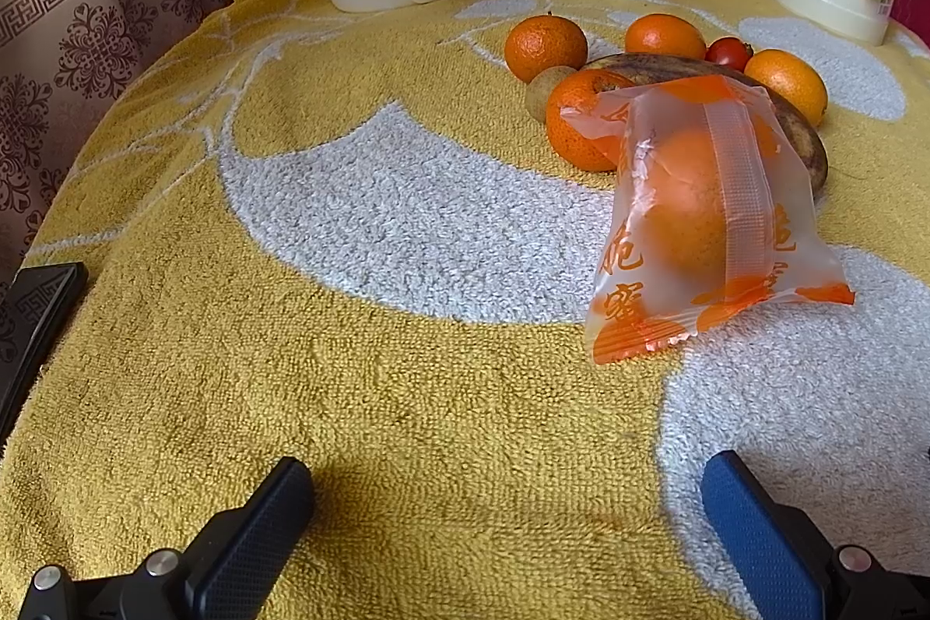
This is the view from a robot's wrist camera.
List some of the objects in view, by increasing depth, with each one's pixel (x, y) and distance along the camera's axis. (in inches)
- orange plastic packet: [713, 220], 4.3 in
- orange fruit: [683, 226], 4.4 in
- orange fruit: [579, 90], 6.0 in
- orange fruit: [784, 72], 6.9 in
- brown wooden plate: [642, 68], 7.3 in
- orange fruit: [536, 44], 7.4 in
- orange fruit: [659, 33], 7.7 in
- red cherry tomato: [731, 52], 7.8 in

